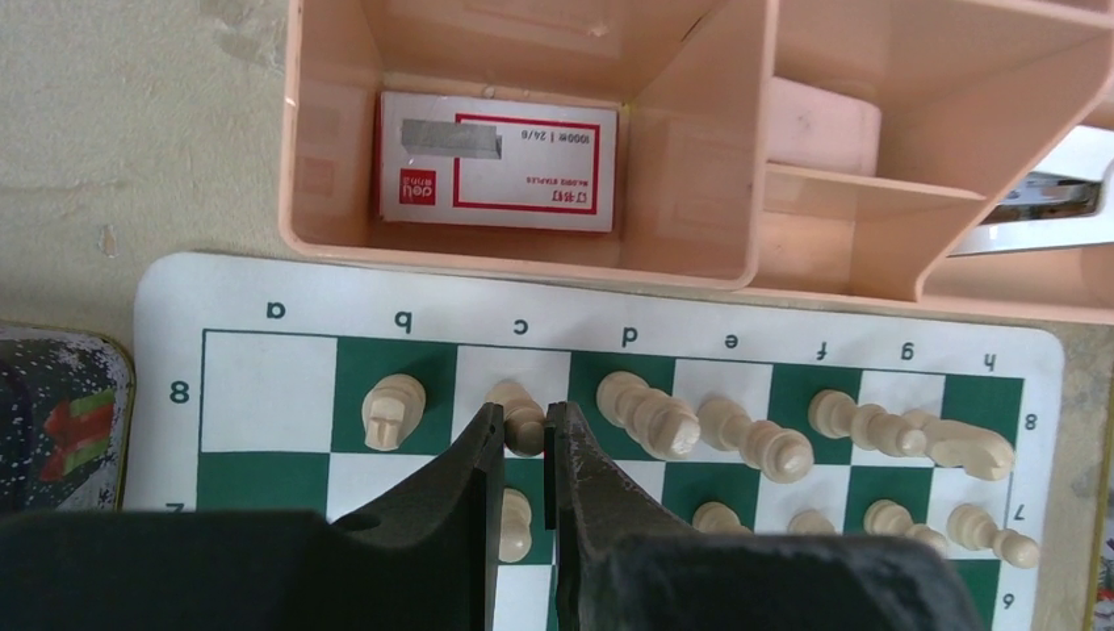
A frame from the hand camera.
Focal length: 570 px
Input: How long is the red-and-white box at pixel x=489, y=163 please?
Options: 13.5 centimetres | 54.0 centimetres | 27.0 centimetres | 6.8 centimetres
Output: 6.8 centimetres
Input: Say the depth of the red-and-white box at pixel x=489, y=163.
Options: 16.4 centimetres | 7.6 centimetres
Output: 16.4 centimetres
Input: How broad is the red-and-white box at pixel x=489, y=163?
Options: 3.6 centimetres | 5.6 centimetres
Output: 3.6 centimetres
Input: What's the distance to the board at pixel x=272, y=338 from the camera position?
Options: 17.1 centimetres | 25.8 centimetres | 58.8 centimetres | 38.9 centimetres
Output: 17.1 centimetres
